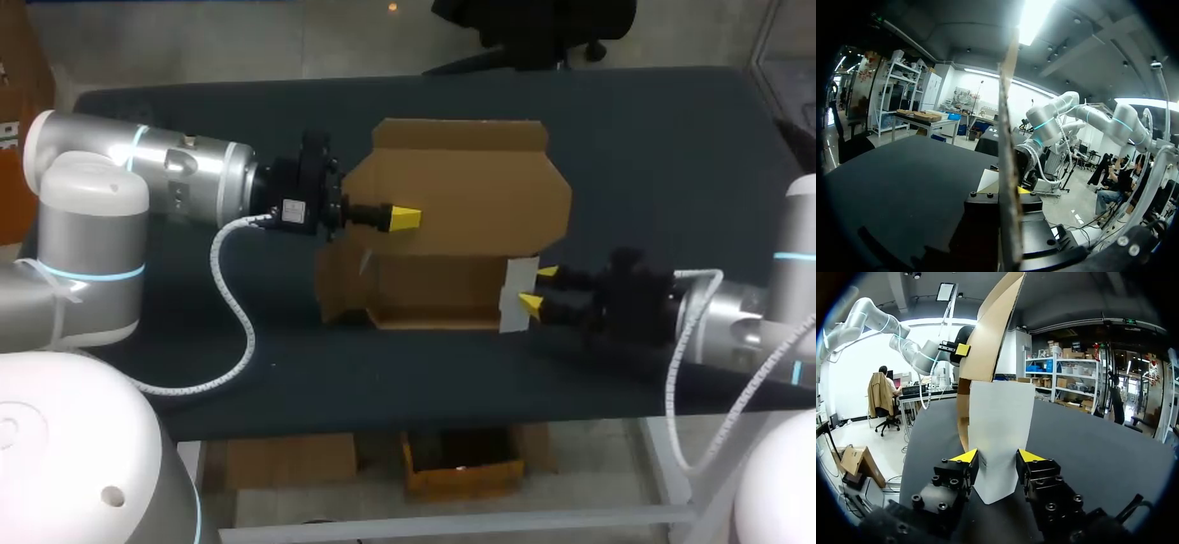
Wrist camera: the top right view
Question: which is nearer, point 953,70 or point 1089,79
Format: JSON
Answer: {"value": "point 1089,79"}

Question: which is nearer, point 1094,181 or point 1023,92
Format: JSON
Answer: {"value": "point 1094,181"}

Question: which is nearer, point 976,175 or point 1096,83
Format: JSON
Answer: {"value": "point 976,175"}

Question: Point 963,68 — depth, in m? Format: JSON
Answer: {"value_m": 3.84}

Question: I need the actual distance from point 1096,83 to point 963,68, not the on-screen one. Measure in m. Format: JSON
Answer: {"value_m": 4.97}

Question: Distance of point 1023,92 relative to point 953,70, in m? Format: JSON
Answer: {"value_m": 3.04}

